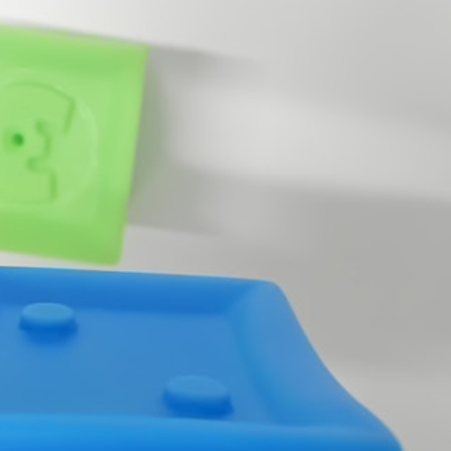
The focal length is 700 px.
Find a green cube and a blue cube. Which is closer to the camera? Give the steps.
Green cube: at (28, 110), depth ~ 17.6 cm
Blue cube: at (75, 440), depth ~ 6.9 cm
Comparison: 6.9 < 17.6
Answer: blue cube
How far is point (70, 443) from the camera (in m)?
0.069
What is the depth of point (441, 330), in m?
0.244
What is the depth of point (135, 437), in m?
0.070
